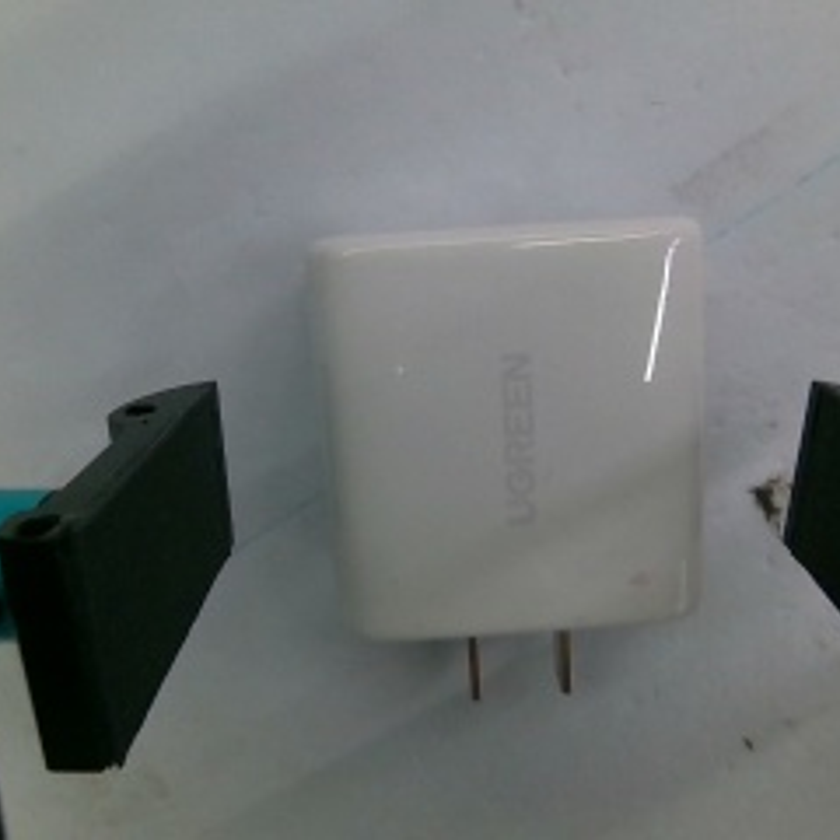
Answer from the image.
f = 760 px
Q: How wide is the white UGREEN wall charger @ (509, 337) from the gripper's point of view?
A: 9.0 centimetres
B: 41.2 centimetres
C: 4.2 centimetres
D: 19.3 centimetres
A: C
